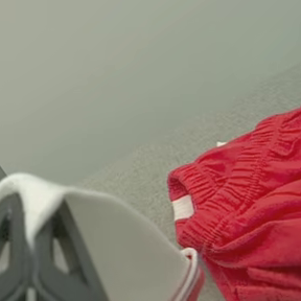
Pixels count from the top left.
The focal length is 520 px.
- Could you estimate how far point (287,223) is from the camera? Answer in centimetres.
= 26
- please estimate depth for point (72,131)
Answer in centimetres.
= 78
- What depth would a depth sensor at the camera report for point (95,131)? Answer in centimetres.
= 79
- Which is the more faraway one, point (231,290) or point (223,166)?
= point (223,166)
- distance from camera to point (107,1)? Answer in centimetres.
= 72
